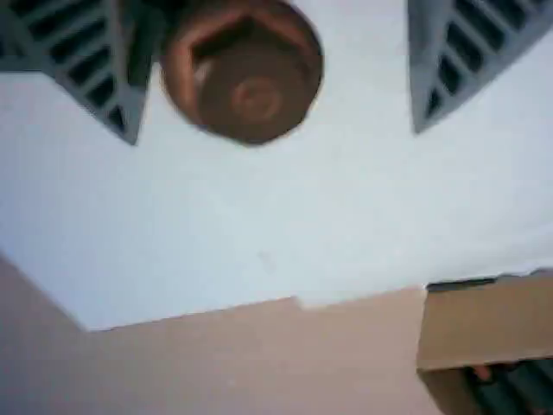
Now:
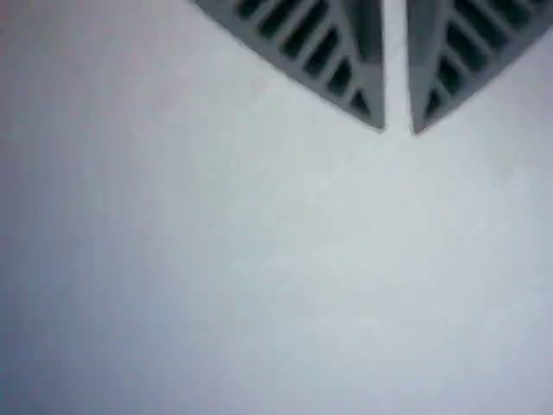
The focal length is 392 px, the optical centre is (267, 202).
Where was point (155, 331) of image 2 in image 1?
out of view
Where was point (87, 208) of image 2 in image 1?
out of view
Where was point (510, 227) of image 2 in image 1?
[283, 292]
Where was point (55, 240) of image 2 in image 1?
out of view
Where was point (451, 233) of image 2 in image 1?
[243, 303]
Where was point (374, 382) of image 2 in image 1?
out of view
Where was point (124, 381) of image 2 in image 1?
out of view
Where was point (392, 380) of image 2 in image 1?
out of view
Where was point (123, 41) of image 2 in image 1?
out of view
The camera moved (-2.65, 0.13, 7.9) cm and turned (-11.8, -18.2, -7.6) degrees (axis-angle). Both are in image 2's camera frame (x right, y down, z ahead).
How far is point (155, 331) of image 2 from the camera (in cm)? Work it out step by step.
Same point in image 1: out of view, so can't triangulate
Depth: about 16.7 cm
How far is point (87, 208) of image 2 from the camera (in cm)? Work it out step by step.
Same point in image 1: out of view, so can't triangulate
Depth: about 18.8 cm
